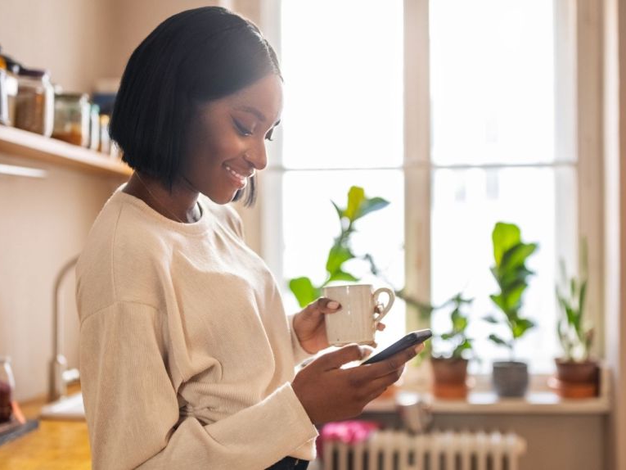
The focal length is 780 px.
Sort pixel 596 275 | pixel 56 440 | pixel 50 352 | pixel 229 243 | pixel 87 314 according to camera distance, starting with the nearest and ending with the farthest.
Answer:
pixel 87 314 < pixel 229 243 < pixel 56 440 < pixel 50 352 < pixel 596 275

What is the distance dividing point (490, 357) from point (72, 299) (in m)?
1.54

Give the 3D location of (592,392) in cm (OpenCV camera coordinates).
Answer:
(97, 55, 273)

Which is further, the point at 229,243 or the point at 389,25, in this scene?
the point at 389,25

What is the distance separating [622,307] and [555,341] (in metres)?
0.44

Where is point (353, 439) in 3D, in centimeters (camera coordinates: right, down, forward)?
(13, 68, 260)

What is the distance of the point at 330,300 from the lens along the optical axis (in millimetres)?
1183

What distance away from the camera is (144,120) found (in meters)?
0.98

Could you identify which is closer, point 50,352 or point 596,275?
point 50,352

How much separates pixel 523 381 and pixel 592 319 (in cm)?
40

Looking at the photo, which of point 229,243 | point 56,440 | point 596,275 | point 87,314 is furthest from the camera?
point 596,275

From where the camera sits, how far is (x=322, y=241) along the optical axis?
10.0 feet

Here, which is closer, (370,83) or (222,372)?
(222,372)

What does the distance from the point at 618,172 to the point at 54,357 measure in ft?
6.21

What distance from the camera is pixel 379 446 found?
2641mm

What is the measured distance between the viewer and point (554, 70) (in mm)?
3025

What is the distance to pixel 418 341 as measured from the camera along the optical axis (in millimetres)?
974

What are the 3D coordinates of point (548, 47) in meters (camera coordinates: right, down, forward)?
(0.91, -0.72, 3.03)

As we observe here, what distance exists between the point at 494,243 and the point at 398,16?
0.99 m

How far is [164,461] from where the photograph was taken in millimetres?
885

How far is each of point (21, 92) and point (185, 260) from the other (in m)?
1.18

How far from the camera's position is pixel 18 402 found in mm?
2259

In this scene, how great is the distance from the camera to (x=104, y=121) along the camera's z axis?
2457 millimetres
